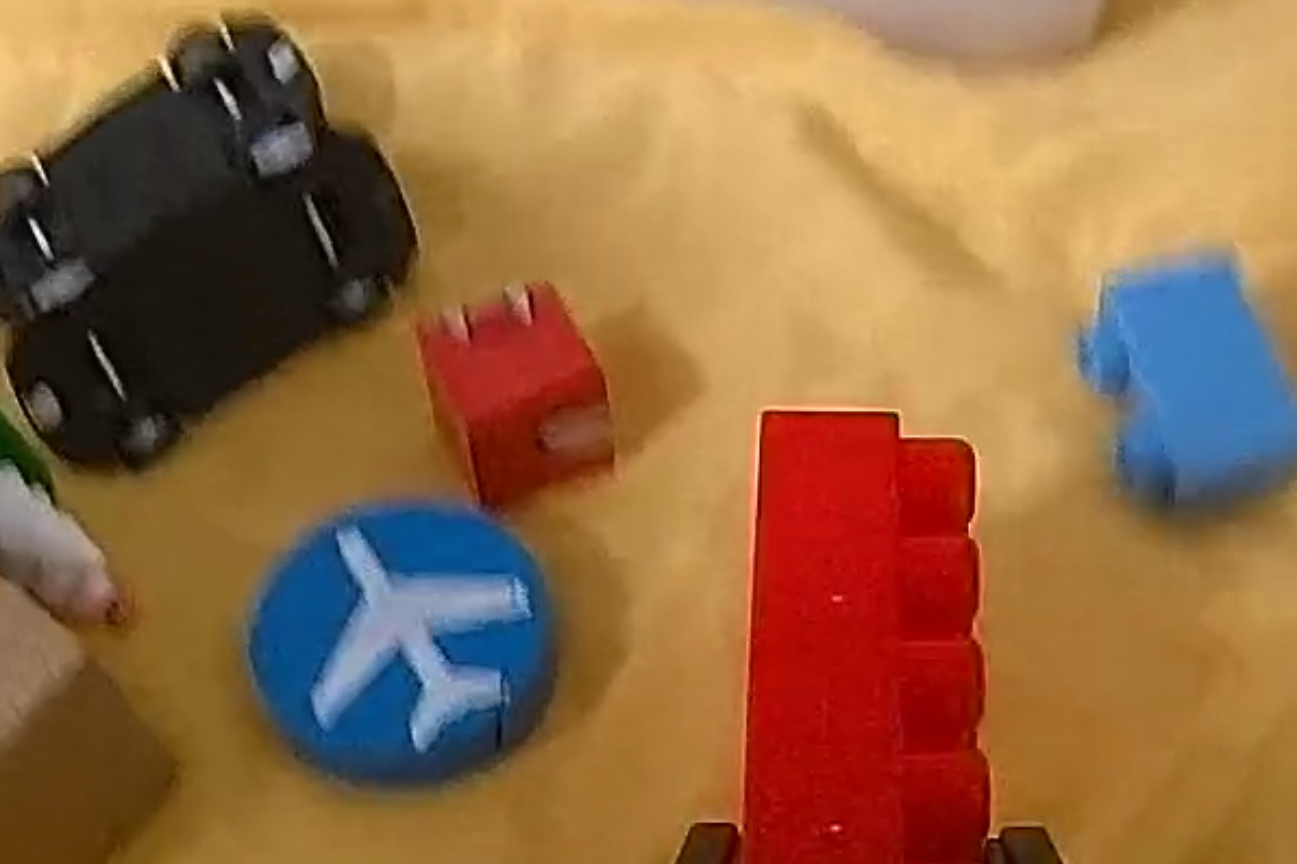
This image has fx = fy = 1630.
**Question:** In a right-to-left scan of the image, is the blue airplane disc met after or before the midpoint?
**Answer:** after

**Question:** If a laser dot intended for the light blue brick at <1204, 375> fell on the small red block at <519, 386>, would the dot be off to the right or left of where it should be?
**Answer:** left

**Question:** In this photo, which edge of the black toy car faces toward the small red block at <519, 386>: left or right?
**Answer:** right

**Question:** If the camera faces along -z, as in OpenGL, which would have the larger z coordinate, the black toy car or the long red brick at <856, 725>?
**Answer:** the long red brick

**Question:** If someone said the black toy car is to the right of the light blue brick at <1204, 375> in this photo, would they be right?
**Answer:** no

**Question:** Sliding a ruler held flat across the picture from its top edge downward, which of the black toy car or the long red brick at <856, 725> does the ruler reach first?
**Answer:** the black toy car

